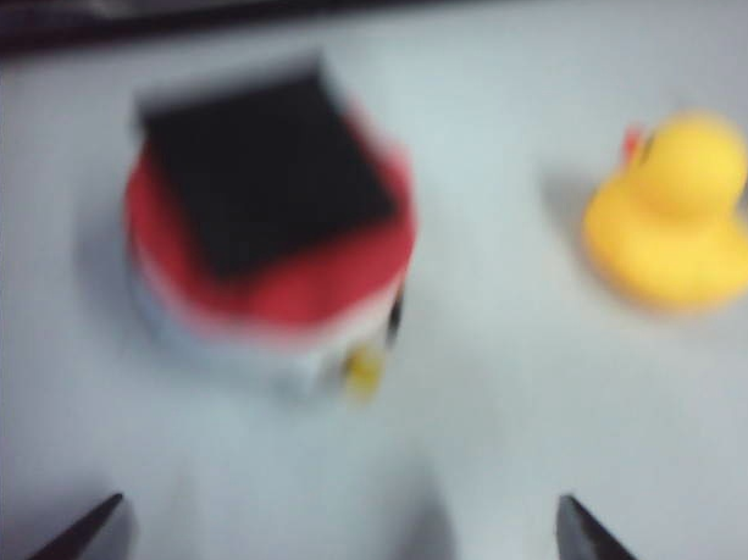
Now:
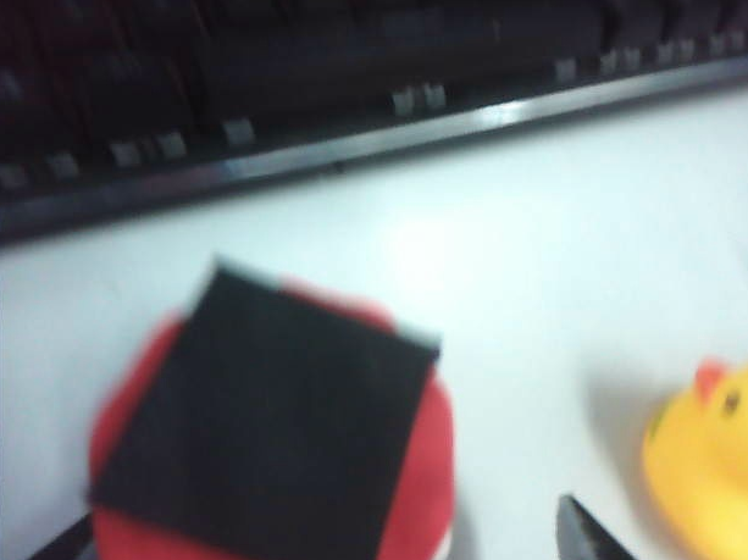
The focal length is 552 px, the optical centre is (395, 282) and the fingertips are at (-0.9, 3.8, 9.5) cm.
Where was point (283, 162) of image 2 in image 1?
out of view
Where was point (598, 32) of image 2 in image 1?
out of view
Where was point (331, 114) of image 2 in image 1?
out of view
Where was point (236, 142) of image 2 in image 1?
out of view
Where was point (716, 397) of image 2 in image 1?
[638, 150]
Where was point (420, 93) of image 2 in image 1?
out of view
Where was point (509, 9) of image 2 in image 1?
out of view
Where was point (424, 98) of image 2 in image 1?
out of view
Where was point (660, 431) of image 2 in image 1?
[598, 196]
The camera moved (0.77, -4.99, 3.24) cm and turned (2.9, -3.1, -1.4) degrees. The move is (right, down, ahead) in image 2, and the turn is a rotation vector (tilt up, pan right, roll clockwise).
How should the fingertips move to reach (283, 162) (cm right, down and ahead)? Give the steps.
Same point in image 1: out of view, so can't triangulate
Estimated depth: about 13.8 cm
Right of the camera = (x - centre x) * depth / focal length = (283 - 395) * 13.8 / 552 = -2.8 cm
Down from the camera = (y - centre y) * depth / focal length = (162 - 282) * 13.8 / 552 = -3.0 cm
Offset = (right, down, depth) - fingertips = (-2.8, -3.0, 13.8) - (-0.9, 3.8, 9.5) = (-1.9, -6.8, 4.3) cm
Between the fingers? no
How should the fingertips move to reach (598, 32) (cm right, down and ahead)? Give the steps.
Same point in image 1: out of view, so can't triangulate
Estimated depth: about 15.7 cm
Right of the camera = (x - centre x) * depth / focal length = (598 - 395) * 15.7 / 552 = 5.8 cm
Down from the camera = (y - centre y) * depth / focal length = (32 - 282) * 15.7 / 552 = -7.1 cm
Offset = (right, down, depth) - fingertips = (5.8, -7.1, 15.7) - (-0.9, 3.8, 9.5) = (6.7, -10.9, 6.2) cm
Between the fingers? no
